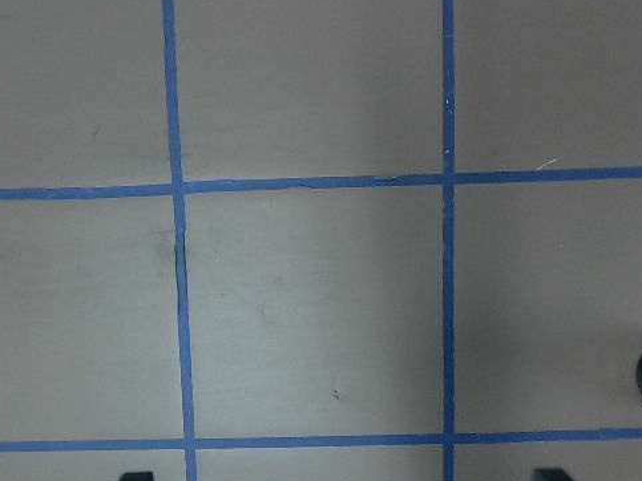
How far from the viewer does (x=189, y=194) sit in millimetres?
545

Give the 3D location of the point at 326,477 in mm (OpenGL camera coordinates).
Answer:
(5, -221, -567)

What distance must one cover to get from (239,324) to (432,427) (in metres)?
0.20

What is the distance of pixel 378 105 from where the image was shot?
54.4 centimetres

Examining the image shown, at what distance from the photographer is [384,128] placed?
1.789 ft

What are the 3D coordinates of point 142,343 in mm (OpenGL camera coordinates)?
(-163, -94, -554)

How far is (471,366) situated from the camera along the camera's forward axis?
1.847 feet

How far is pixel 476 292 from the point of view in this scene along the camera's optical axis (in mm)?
558

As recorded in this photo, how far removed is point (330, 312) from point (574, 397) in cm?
23.7

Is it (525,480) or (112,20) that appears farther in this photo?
(525,480)

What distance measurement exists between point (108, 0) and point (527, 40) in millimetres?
363

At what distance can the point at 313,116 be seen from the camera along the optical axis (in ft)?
1.78

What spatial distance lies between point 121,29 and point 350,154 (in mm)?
227

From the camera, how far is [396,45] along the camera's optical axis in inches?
21.27

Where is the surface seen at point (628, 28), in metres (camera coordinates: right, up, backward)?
(0.263, 0.181, -0.544)

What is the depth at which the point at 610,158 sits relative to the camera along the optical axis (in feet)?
1.81

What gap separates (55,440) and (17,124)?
29.2 cm

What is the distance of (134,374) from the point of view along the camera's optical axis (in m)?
0.56

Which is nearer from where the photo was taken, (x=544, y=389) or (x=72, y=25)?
(x=72, y=25)

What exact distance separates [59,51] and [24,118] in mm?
67
